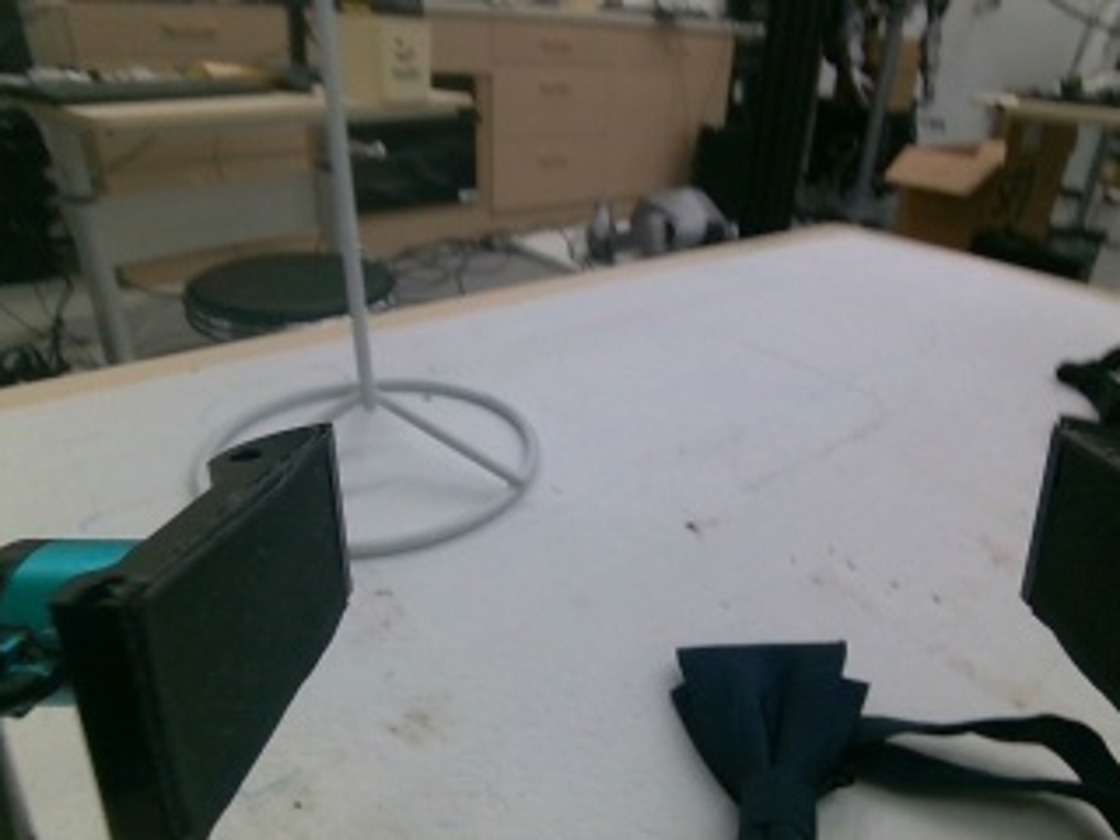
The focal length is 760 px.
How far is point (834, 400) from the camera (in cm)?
40.2
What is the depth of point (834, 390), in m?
0.414
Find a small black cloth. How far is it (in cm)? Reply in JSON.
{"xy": [764, 698], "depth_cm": 20.7}
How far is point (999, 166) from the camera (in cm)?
218.1
